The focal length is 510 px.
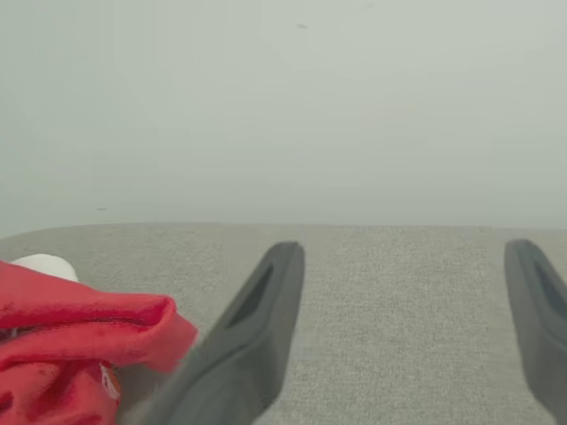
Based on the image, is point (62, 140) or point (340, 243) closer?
point (340, 243)

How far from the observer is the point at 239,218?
681mm

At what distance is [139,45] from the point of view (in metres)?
0.617

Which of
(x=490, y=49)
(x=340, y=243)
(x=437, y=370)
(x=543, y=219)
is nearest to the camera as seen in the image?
(x=437, y=370)

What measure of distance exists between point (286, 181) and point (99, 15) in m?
0.266

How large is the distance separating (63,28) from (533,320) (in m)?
0.657

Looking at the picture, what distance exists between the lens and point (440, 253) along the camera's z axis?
0.403 meters

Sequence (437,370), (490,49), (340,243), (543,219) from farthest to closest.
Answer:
1. (543,219)
2. (490,49)
3. (340,243)
4. (437,370)

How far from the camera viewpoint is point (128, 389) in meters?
0.303

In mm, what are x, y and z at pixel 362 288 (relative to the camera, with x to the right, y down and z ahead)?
(56, 54, 366)

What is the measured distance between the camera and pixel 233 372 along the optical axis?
0.257ft

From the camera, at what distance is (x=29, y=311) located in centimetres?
27.1

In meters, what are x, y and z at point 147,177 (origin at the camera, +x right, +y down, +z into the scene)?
(-0.161, -0.043, 0.687)

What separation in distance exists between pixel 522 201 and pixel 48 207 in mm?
604

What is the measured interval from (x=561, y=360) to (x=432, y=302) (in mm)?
281

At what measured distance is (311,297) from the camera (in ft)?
1.191

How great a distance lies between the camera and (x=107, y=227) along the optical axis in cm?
53.2

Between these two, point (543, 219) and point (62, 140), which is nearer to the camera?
point (543, 219)

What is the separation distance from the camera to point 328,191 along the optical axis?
63.6 cm

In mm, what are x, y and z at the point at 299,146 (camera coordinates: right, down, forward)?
(20, -79, 620)

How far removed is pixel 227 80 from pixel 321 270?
301 mm

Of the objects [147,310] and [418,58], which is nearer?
[147,310]

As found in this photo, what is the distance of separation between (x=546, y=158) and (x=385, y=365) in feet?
1.292
